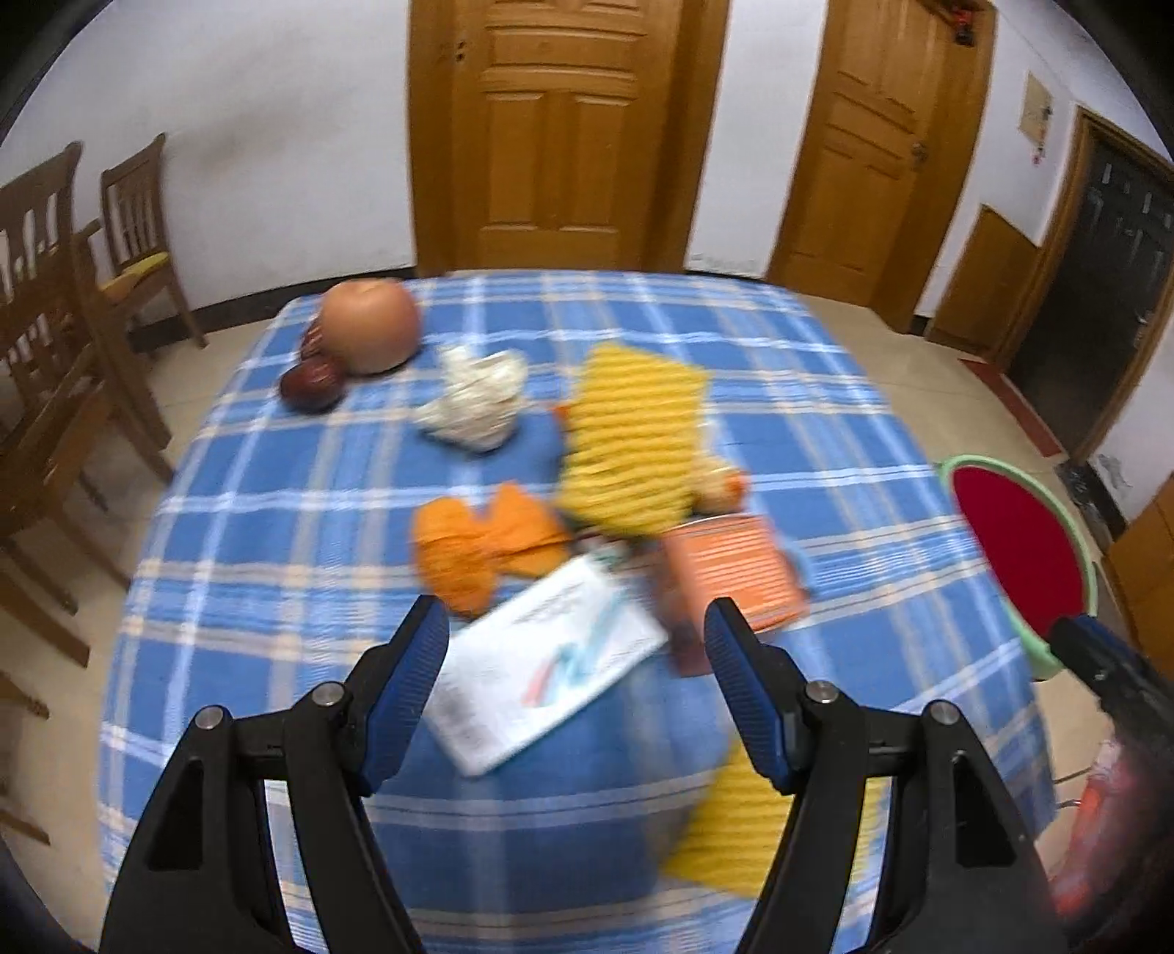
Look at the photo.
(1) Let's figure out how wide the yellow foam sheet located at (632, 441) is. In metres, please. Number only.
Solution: 0.055
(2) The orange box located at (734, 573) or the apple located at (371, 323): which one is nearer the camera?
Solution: orange box
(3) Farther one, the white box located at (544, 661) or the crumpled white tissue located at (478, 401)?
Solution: crumpled white tissue
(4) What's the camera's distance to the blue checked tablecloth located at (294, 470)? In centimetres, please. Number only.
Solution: 22.4
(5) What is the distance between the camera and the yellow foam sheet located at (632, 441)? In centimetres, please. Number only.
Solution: 18.5
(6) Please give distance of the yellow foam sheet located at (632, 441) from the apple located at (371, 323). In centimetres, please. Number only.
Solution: 18.6
